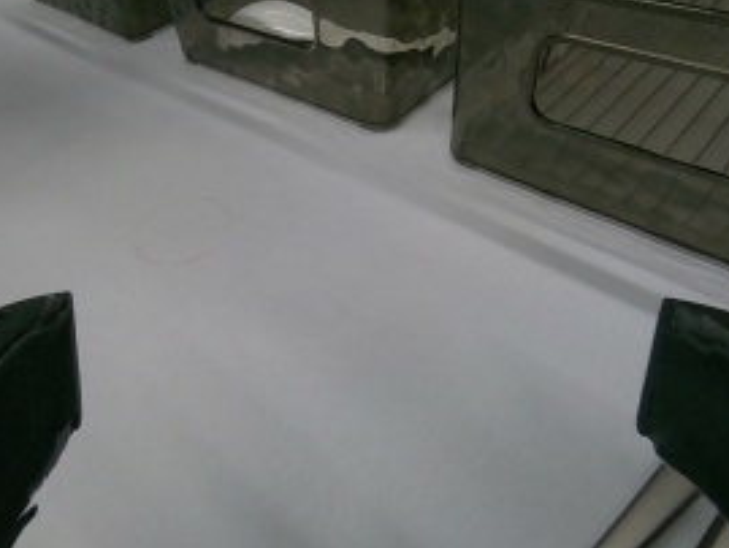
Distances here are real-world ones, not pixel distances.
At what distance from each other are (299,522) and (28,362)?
0.10 m

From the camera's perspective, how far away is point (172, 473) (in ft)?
0.52

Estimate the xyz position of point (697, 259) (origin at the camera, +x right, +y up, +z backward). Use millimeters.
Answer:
(107, 5, -204)

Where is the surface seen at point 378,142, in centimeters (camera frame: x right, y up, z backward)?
(0.5, 5.7, -25.9)

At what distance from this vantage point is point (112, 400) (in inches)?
6.94

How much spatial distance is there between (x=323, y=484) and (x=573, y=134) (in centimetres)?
13.8

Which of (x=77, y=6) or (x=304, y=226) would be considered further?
(x=77, y=6)

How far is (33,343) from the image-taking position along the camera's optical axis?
7.0cm

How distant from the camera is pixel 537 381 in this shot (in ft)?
0.57

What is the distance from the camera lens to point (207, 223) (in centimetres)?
23.0

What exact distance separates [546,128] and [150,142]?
0.18 meters

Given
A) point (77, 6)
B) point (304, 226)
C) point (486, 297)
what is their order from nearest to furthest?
point (486, 297)
point (304, 226)
point (77, 6)

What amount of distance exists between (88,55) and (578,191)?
0.972ft

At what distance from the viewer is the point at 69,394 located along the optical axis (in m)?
0.08

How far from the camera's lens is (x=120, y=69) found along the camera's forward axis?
0.33 meters

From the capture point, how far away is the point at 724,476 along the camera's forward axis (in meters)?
0.08

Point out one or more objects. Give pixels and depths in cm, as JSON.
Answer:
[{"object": "bins", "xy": [670, 118], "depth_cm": 25.7}, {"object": "table", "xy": [266, 321], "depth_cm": 19.4}]

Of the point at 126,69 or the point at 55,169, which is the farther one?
the point at 126,69
